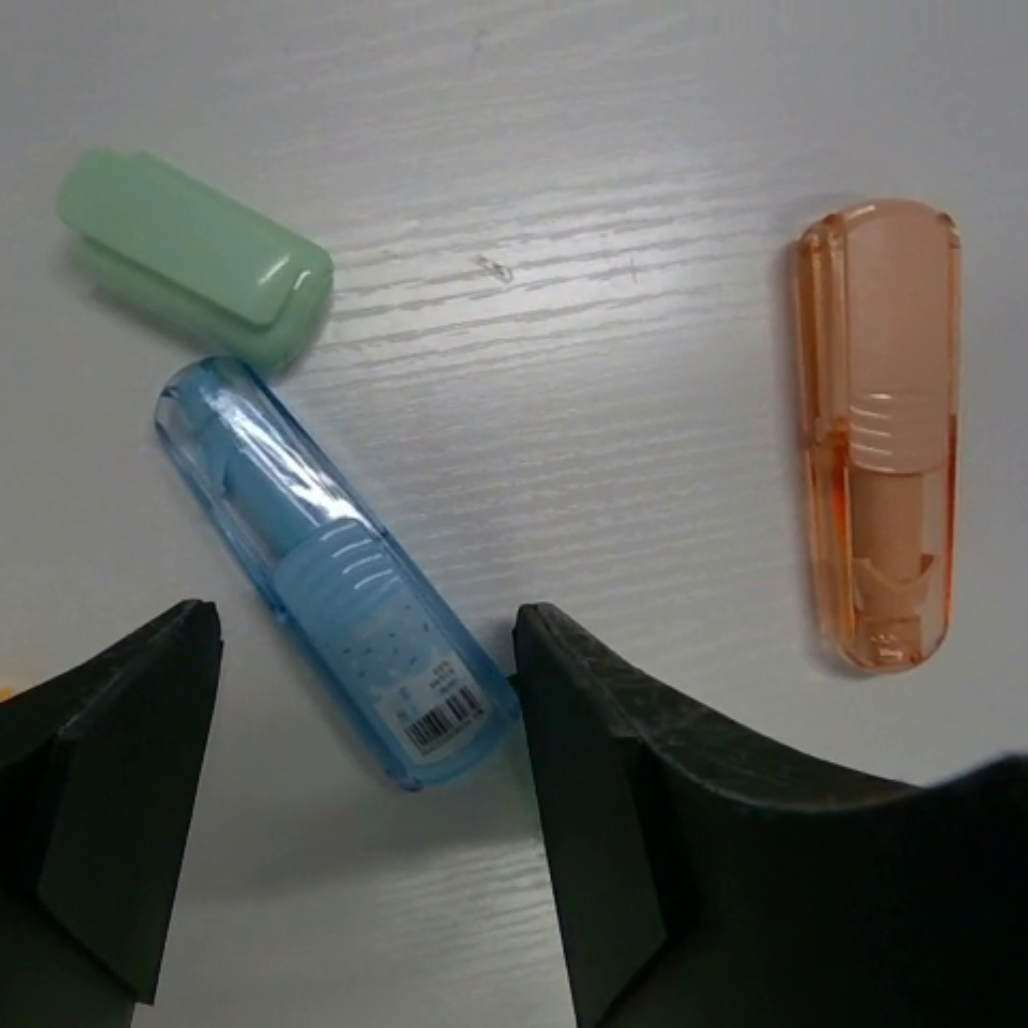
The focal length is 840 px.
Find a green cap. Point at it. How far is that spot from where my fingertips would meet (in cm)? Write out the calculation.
Where the fingertips would meet: at (363, 617), depth: about 14.9 cm
Green cap: at (198, 251), depth: about 13.8 cm
Ahead = object depth - fingertip depth = 13.8 - 14.9 = -1.1 cm
Right of the fingertips: about -2.7 cm
Down from the fingertips: about -6.2 cm
Straight-line distance = sqrt(ahead^2 + right^2 + down^2) = sqrt((-1.1)^2 + (-2.7)^2 + (-6.2)^2) = 6.9 cm
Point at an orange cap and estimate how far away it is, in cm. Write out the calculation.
Location: (877, 427)
Edges: (875, 202), (875, 671)
Span in pixels = 671 - 202 = 469 px
True span: about 8.4 cm
Depth = focal length * true span / span in pixels = 840 * 8.4 / 469 = 15.0 cm
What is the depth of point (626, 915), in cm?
7.7
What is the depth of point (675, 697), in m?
0.097
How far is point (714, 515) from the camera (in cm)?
15.7
